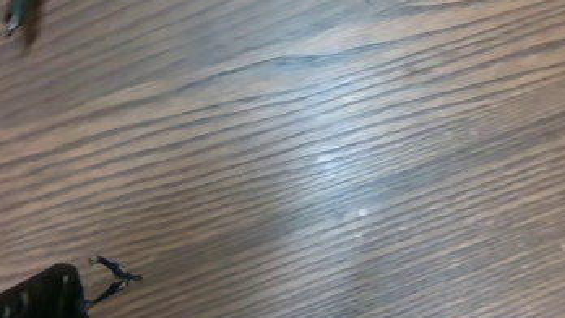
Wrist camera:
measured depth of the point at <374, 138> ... 9.4 inches.
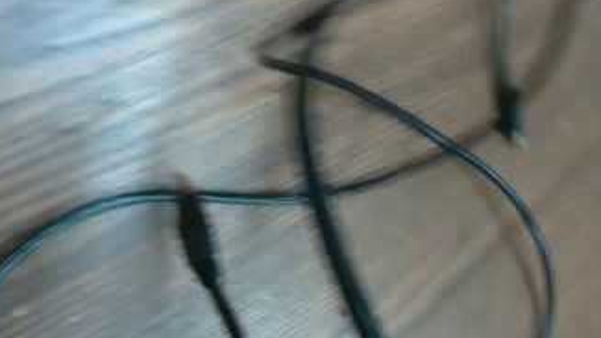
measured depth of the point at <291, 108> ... 10.6 inches.
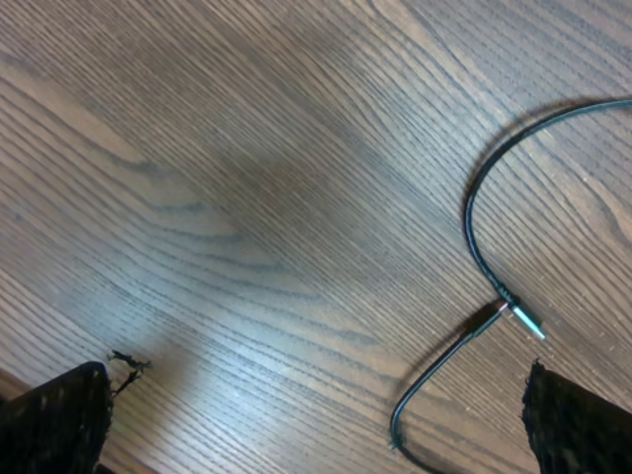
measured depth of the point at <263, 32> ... 9.5 inches.
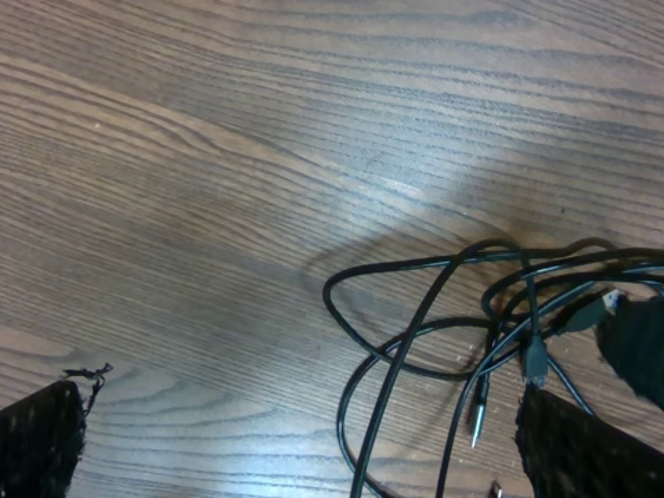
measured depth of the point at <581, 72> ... 11.3 inches.
